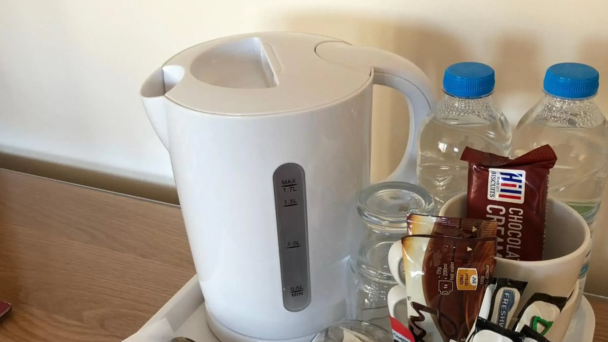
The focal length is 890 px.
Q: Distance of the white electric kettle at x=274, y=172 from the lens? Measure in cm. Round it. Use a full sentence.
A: Looking through the camera, the white electric kettle at x=274, y=172 is about 56 centimetres away.
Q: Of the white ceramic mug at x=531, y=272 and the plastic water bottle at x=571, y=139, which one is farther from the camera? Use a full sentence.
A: Seen from the camera, of the plastic water bottle at x=571, y=139 and the white ceramic mug at x=531, y=272 the further one is the plastic water bottle.
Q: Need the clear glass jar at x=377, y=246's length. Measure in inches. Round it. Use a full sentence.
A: The object referred to as the clear glass jar at x=377, y=246 is roughly 4 inches long.
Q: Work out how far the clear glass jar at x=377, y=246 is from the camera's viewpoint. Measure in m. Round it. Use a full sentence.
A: The distance from the camera to the clear glass jar at x=377, y=246 is 0.62 metres.
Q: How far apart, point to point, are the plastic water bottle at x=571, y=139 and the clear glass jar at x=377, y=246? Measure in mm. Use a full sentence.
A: A string stretched from the plastic water bottle at x=571, y=139 to the clear glass jar at x=377, y=246 would measure 157 millimetres.
